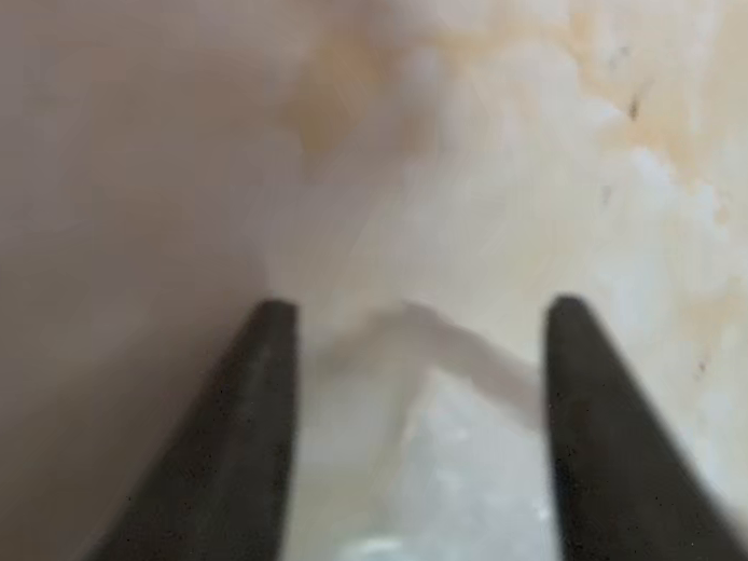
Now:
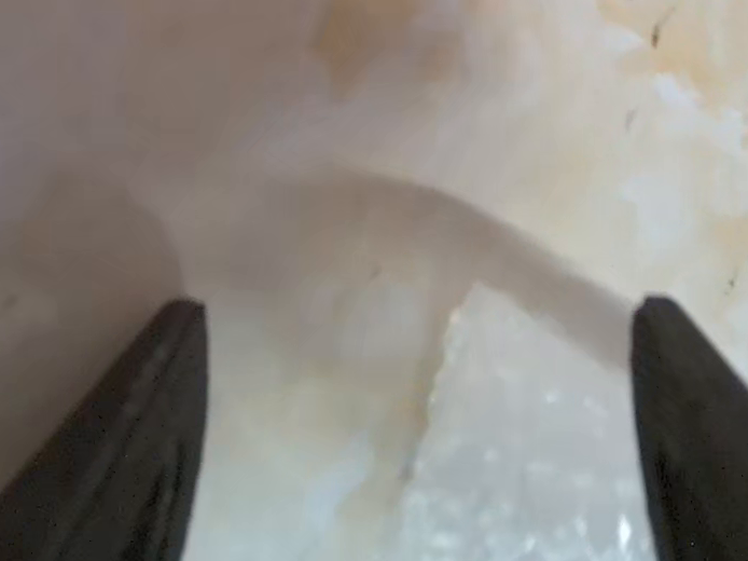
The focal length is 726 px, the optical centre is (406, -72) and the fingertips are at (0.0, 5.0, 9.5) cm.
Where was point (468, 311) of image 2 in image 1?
[424, 405]
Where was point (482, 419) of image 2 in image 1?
[422, 528]
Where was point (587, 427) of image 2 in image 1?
[531, 533]
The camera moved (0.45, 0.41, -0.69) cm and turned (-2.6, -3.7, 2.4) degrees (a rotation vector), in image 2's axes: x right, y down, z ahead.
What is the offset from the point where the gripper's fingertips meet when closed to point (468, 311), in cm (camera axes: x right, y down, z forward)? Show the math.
In image 1: (424, 405)
Lens distortion: small
Without the rotation = (424, 405) rotated by (2.6, 3.7, -2.4) degrees = (489, 359)
Shift in y = 359 - 311 = 48 px
Pixels from centre = 359 - (-72) = 431 px
Depth = (focal length · move down - pixels from centre · move ahead) / shift = (726 · 0.41 - 431 · (-0.69)) / 48 = (297.66 - (-297.39)) / 48 = 595.05 / 48 = 12.4 cm
Right of the camera ≈ 1.0 cm
Down from the camera ≈ 6.1 cm
From the fingertips = (right, down, depth) - fingertips = (1.0, 6.1, 12.4) - (0.0, 5.0, 9.5) = (1.0, 1.1, 2.9) cm
Between the fingers? no
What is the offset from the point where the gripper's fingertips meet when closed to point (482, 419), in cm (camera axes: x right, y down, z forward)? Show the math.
In image 1: (422, 528)
Lens distortion: small
Without the rotation = (422, 528) rotated by (2.6, 3.7, -2.4) degrees = (491, 475)
Shift in y = 475 - 419 = 56 px
Pixels from centre = 475 - (-72) = 547 px
Depth = (focal length · move down - pixels from centre · move ahead) / shift = (726 · 0.41 - 547 · (-0.69)) / 56 = (297.66 - (-377.43)) / 56 = 675.09 / 56 = 12.1 cm
Right of the camera ≈ 1.3 cm
Down from the camera ≈ 7.7 cm
From the fingertips = (right, down, depth) - fingertips = (1.3, 7.7, 12.1) - (0.0, 5.0, 9.5) = (1.3, 2.7, 2.6) cm
Between the fingers? no
